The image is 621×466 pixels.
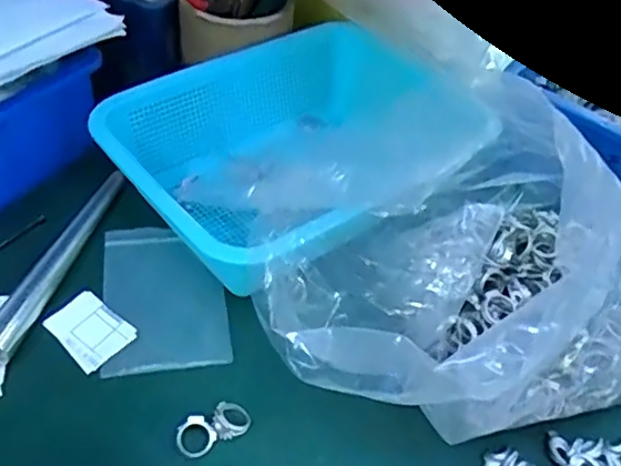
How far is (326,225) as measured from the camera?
412 mm

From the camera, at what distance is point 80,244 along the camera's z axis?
47.0 centimetres

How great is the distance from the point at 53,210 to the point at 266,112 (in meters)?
0.181

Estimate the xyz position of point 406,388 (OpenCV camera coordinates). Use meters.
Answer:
(0.039, 0.063, 0.269)

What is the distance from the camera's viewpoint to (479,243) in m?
0.402

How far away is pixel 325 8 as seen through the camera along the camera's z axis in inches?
22.35

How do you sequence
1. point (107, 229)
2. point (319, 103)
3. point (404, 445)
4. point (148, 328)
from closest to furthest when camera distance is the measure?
point (404, 445), point (148, 328), point (107, 229), point (319, 103)

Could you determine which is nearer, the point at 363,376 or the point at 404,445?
the point at 363,376

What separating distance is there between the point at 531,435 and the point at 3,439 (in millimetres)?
307

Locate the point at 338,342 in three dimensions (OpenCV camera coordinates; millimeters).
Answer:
(12, 47, 287)

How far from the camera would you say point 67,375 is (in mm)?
403

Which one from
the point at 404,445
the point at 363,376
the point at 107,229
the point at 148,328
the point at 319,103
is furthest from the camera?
the point at 319,103

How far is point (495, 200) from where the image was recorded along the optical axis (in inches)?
15.86

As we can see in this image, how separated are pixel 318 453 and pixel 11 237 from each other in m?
0.274

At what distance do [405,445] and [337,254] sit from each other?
119 millimetres

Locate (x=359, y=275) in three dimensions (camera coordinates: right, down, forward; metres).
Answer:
(0.030, 0.026, 0.400)

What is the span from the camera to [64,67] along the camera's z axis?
473mm

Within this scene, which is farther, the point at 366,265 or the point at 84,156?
the point at 84,156

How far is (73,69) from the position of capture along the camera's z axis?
478 millimetres

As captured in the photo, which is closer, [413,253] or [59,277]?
[413,253]

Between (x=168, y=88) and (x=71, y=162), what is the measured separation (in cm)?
10.0

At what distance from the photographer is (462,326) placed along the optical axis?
0.370 m

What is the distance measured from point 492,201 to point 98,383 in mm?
264
